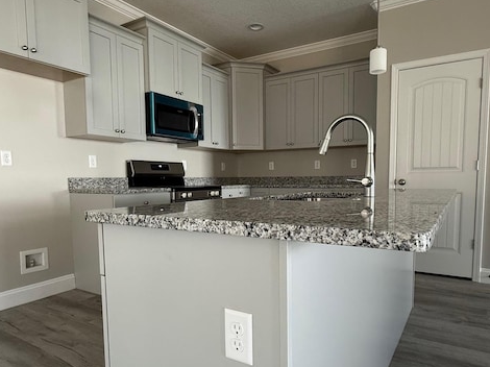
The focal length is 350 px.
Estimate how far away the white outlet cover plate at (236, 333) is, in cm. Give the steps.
Edge pixels: (238, 311), (239, 362)
True size ≈ 11.5 cm
Size in the image = √((239 - 238)² + (362 - 311)²) = 51 px
Depth = focal length · true size / size in the image = 350 · 11.5 / 51 = 78.9 cm
